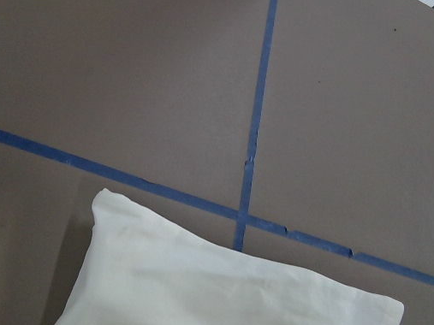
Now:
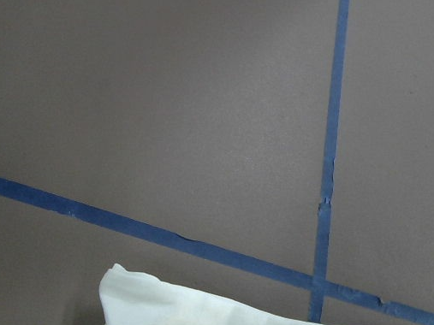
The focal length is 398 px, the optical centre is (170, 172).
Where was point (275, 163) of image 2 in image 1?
[214, 131]
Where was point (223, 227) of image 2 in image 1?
[176, 175]
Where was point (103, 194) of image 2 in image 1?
[89, 149]
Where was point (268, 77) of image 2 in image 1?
[211, 68]
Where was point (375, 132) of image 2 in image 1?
[290, 111]
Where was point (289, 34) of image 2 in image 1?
[228, 36]
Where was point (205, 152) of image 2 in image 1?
[163, 122]
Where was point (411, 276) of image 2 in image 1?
[310, 213]
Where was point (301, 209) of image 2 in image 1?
[232, 165]
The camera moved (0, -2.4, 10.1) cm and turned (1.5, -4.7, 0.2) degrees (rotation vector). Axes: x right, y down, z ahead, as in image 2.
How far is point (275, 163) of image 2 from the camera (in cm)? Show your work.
In image 1: (214, 131)
Lens distortion: small
Corrected for the turn = (214, 131) rotated by (-1.5, 4.7, -0.2) degrees = (247, 141)
Parallax in x = 247 − 275 = -28 px
Pixels from centre = 247 − 170 = 77 px
Depth = (focal length × move right − pixels from centre × move ahead) ÷ parallax = (398 × 0 − 77 × 10.1) ÷ (-28) = (0 − 777.7) ÷ (-28) = -777.7 ÷ (-28) = 27.8 cm
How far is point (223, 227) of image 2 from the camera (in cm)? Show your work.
In image 1: (176, 175)
Lens distortion: small
Corrected for the turn = (176, 175) rotated by (-1.5, 4.7, -0.2) degrees = (209, 185)
Parallax in y = 185 − 227 = -42 px
Pixels from centre = 185 − 172 = 13 px
Depth = (focal length × move down − pixels from centre × move ahead) ÷ parallax = (398 × (-2.4) − 13 × 10.1) ÷ (-42) = (-955.2 − 131.3) ÷ (-42) = -1086.5 ÷ (-42) = 25.9 cm
